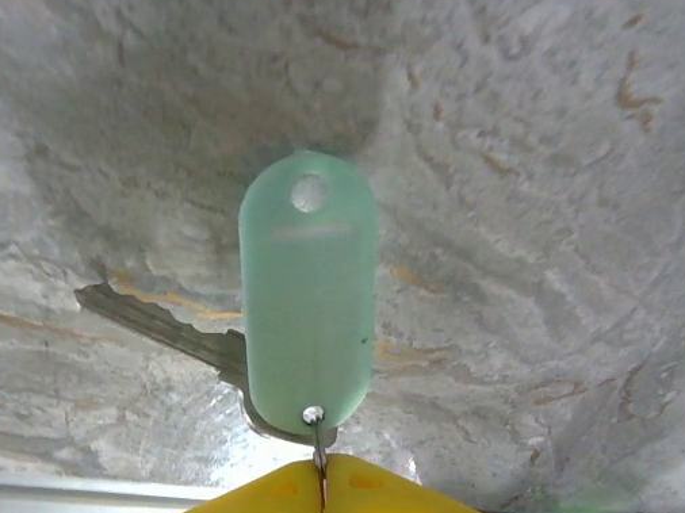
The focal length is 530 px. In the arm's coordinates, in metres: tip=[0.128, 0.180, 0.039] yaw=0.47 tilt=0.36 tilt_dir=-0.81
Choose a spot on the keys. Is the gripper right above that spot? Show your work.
Keys: at (307, 297)
Where the gripper would land: (314, 427)
Error right in the image: about 0.001 m
Error up in the image: about 0.028 m
Image right, in the arm's axes = (cos(yaw), sin(yaw)) = (cos(0.47), sin(0.47)) = (0.892, 0.453)
Image up, in the arm's axes = (-sin(yaw), cos(yaw)) = (-0.453, 0.892)
Move = error right * image right + error up * image up = 0.001 * (0.892, 0.453) + 0.028 * (-0.453, 0.892) = (-0.012, 0.025) m
New position = tip + move = (0.128, 0.180) + (-0.012, 0.025) = (0.116, 0.205) m
Distance to move = sqrt((-0.012)^2 + 0.025^2) = 0.028 m
Lined up (within 0.02 m)? 0.028 >= 0.02, so no
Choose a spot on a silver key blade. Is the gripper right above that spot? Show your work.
Silver key blade: at (160, 328)
Where the gripper would land: (314, 427)
Error right in the image: about -0.028 m
Error up in the image: about 0.011 m
Image right, in the arm's axes = (cos(yaw), sin(yaw)) = (cos(0.47), sin(0.47)) = (0.892, 0.453)
Image up, in the arm's axes = (-sin(yaw), cos(yaw)) = (-0.453, 0.892)
Move = error right * image right + error up * image up = -0.028 * (0.892, 0.453) + 0.011 * (-0.453, 0.892) = (-0.030, -0.003) m
New position = tip + move = (0.128, 0.180) + (-0.030, -0.003) = (0.098, 0.177) m
Distance to move = sqrt((-0.030)^2 + (-0.003)^2) = 0.030 m
Lined up (within 0.02 m)? 0.030 >= 0.02, so no
